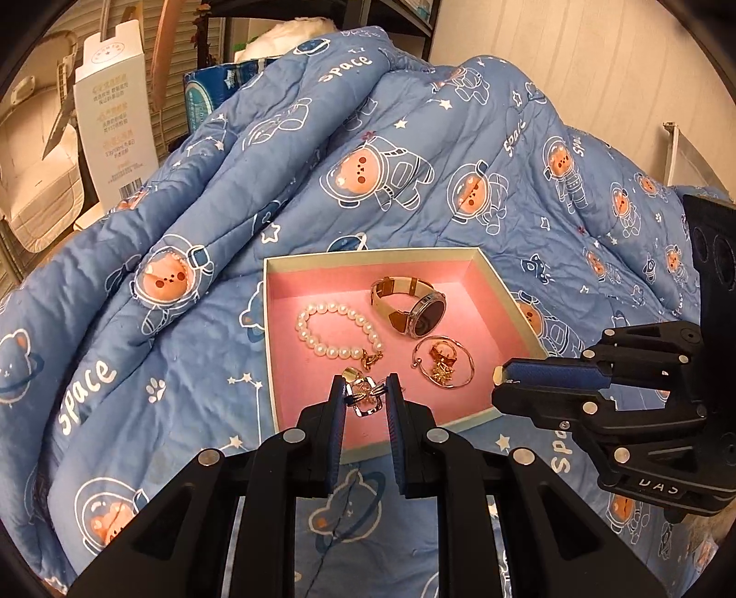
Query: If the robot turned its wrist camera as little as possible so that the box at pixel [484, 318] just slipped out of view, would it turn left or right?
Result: Left.
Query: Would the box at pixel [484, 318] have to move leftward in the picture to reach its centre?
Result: Yes.
